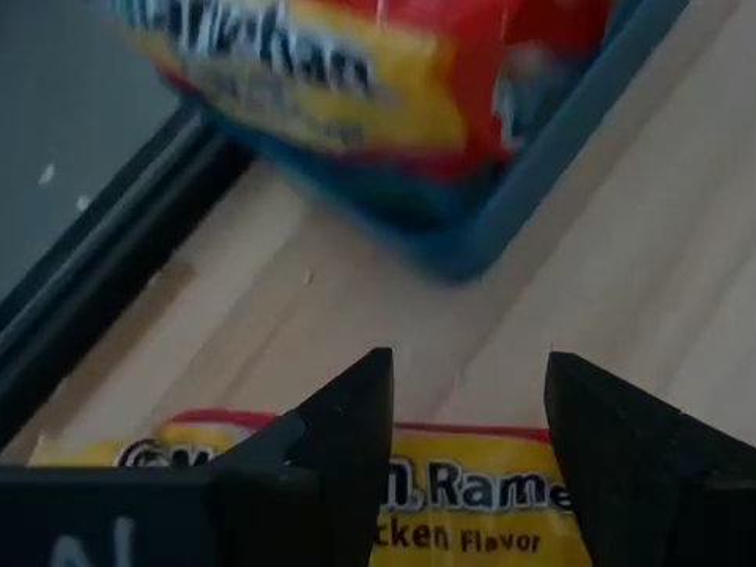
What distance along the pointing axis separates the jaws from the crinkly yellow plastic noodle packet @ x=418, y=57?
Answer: 0.7 centimeters
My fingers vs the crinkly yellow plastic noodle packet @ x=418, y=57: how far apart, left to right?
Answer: 1.2 centimeters left
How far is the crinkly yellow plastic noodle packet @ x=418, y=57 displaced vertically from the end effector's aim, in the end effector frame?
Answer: 6.4 centimeters up
